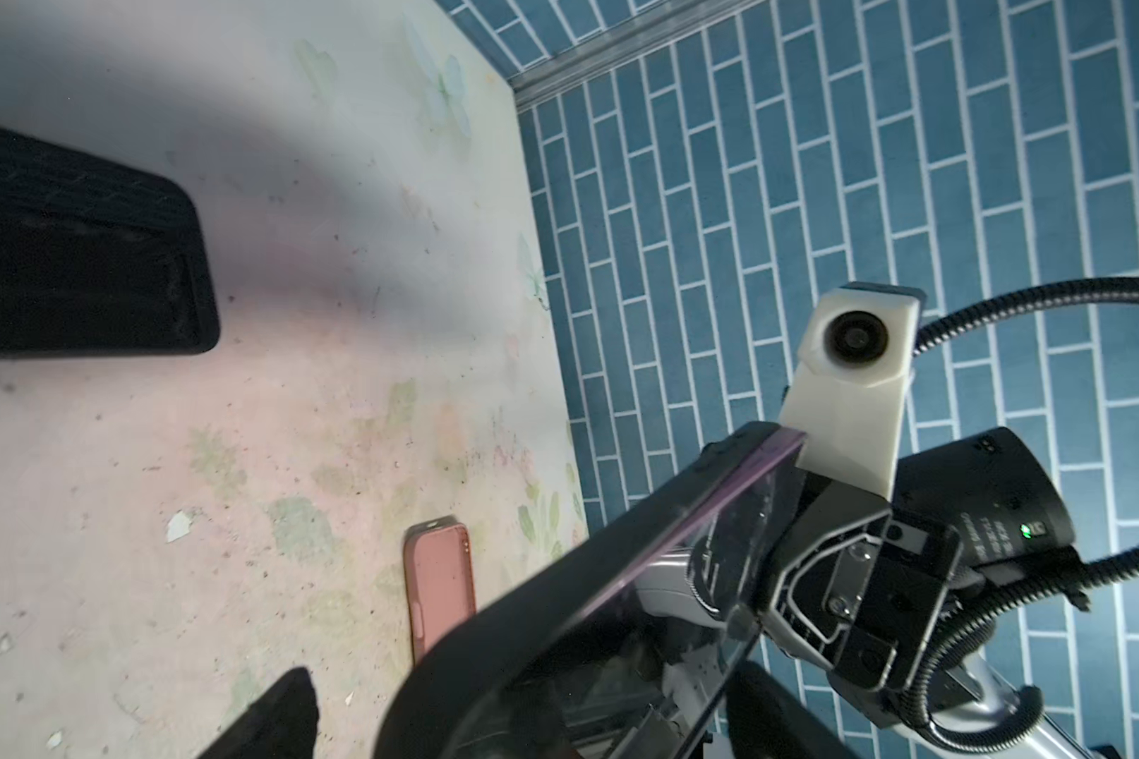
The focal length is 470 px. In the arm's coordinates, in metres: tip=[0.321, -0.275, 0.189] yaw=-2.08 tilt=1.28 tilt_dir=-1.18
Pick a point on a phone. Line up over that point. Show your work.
Phone: pixel (440, 587)
Going straight down, the gripper lands at: (51, 660)
Gap right in the picture ~ 0.227 m
Gap up in the picture ~ 0.030 m
Picture right, in the arm's axes = (cos(yaw), sin(yaw)) = (cos(-2.08), sin(-2.08)) = (-0.487, -0.873)
Picture up, in the arm's axes = (-sin(yaw), cos(yaw)) = (0.873, -0.487)
Move = gap right * picture right + gap up * picture up = 0.227 * (-0.487, -0.873) + 0.030 * (0.873, -0.487) = (-0.084, -0.213) m
New position = tip + move = (0.321, -0.275) + (-0.084, -0.213) = (0.237, -0.488) m
Distance to move = sqrt((-0.084)**2 + (-0.213)**2) = 0.229 m
Lined up already (within 0.02 m)? 0.229 >= 0.02, so no
